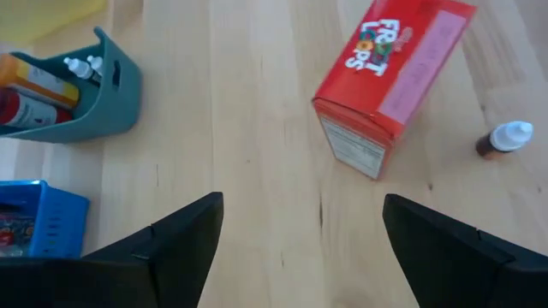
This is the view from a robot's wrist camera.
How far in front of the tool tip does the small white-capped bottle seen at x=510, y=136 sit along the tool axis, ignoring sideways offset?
7.1 cm forward.
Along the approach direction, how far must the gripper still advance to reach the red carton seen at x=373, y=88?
2.7 cm or so.
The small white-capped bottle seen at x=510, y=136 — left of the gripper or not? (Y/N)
N
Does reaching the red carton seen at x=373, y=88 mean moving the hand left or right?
Should be right.
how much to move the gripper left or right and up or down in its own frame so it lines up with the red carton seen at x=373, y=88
Shift 3.2 cm right and 4.2 cm up.
